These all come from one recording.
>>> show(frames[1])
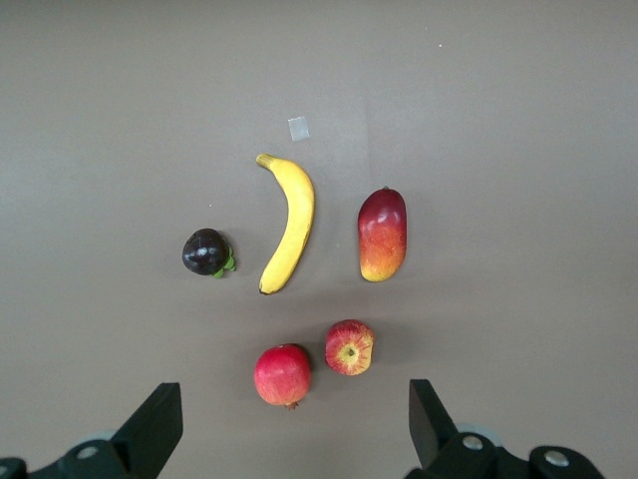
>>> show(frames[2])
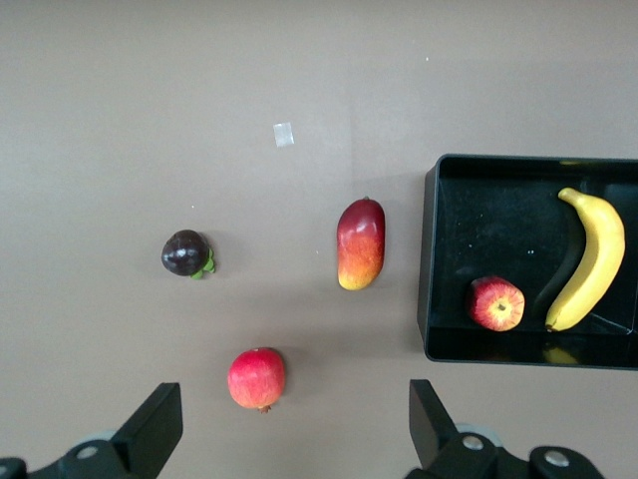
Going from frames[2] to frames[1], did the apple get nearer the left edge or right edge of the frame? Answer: left edge
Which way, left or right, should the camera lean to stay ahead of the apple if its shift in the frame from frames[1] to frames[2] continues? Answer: right
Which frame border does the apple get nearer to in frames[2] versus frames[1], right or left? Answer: right
